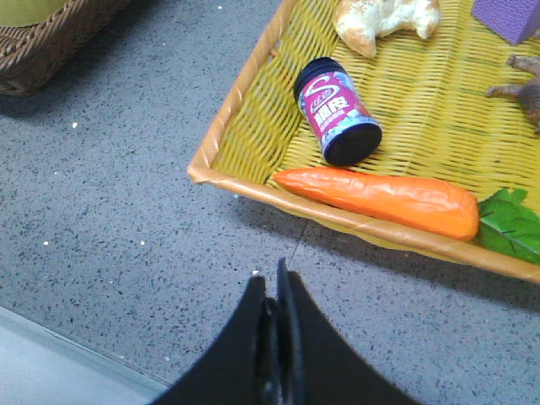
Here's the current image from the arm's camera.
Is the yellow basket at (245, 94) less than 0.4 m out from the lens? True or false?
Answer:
True.
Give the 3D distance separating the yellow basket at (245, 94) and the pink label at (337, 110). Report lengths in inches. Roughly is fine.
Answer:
Somewhere around 3 in.
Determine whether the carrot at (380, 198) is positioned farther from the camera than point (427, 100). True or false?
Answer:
False.
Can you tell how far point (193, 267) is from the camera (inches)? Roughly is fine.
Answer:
I'd estimate 12 in.
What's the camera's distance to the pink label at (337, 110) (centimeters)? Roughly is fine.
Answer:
That's 31 cm.
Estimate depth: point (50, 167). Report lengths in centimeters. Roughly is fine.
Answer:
Maybe 36 cm.
